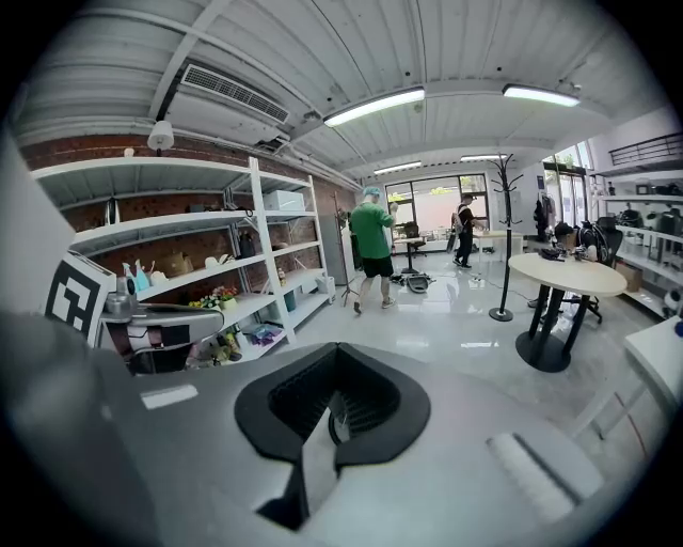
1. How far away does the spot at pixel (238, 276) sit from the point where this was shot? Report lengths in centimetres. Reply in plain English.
Somewhere near 177 centimeters.
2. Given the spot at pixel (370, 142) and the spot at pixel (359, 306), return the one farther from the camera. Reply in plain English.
That's the spot at pixel (370, 142).
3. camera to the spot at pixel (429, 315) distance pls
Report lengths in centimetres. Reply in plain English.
173 centimeters or so.
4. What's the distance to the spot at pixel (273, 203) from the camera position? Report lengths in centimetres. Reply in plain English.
The spot at pixel (273, 203) sits about 169 centimeters away.
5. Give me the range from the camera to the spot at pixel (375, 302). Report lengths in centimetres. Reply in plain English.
It's 233 centimeters away.
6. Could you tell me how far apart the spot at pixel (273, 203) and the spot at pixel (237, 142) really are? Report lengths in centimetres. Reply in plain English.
That's roughly 106 centimeters.
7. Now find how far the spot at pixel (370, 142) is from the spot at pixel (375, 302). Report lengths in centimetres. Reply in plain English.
roughly 312 centimeters
